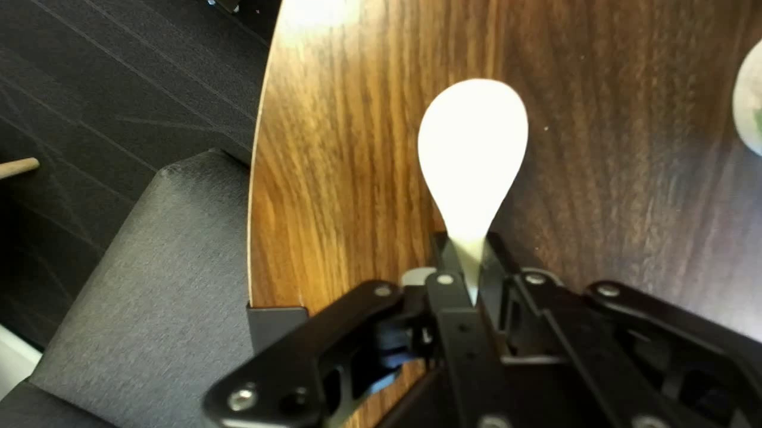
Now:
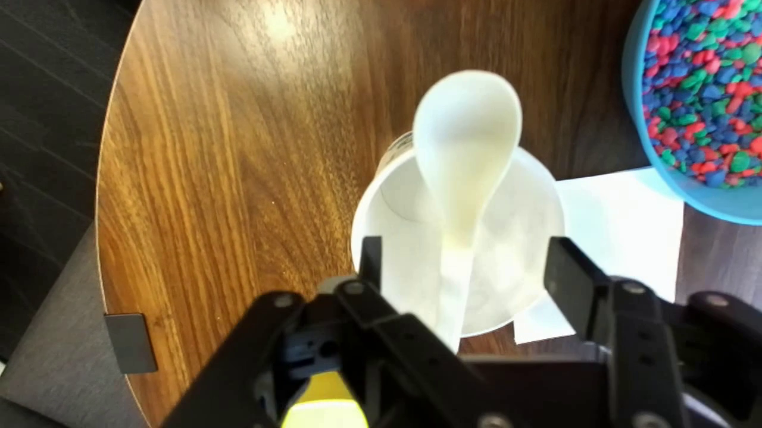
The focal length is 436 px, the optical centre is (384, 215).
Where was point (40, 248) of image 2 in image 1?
[77, 230]
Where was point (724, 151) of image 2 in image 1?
out of view
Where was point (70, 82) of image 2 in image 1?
[112, 51]
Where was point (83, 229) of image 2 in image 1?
[121, 210]
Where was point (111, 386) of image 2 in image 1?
[154, 380]
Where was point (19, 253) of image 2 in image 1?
[55, 235]
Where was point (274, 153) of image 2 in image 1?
[568, 39]
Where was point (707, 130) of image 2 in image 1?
out of view
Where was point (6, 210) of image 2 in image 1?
[42, 188]
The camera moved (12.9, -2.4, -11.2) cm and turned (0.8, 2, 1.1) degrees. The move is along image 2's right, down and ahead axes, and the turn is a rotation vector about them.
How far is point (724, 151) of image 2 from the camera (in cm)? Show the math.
In image 1: out of view, so can't triangulate
Estimated depth ~ 24.5 cm
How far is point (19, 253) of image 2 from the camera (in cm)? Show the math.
In image 1: (55, 235)
Lens distortion: small
Without the rotation = (55, 235) rotated by (-0.8, -2, -1.1) degrees = (31, 248)
Parallax in x = 31 - 19 = 12 px
Pixels from centre = 31 - 384 = -353 px
Depth = (focal length * move right - pixels from centre * move ahead) / parallax = (436 * 12.9 - (-353) * (-11.2)) / 12 = (5624.4 - 3953.6) / 12 = 1670.8 / 12 = 139.2 cm
